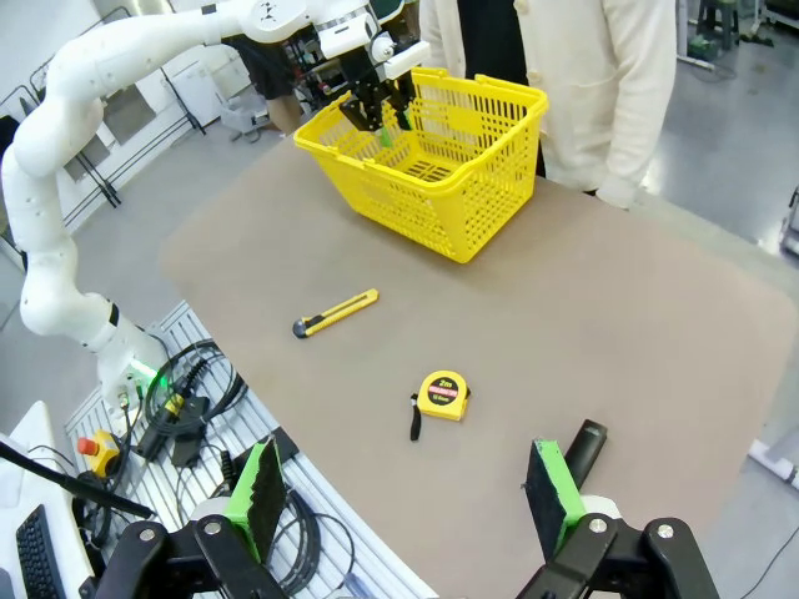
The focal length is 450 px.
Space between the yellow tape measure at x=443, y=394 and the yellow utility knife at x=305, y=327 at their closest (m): 0.175 meters
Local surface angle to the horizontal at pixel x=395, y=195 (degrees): 82 deg
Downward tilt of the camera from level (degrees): 49 deg
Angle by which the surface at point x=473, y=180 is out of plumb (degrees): 14 deg
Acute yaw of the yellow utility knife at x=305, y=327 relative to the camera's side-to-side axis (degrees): 19 deg
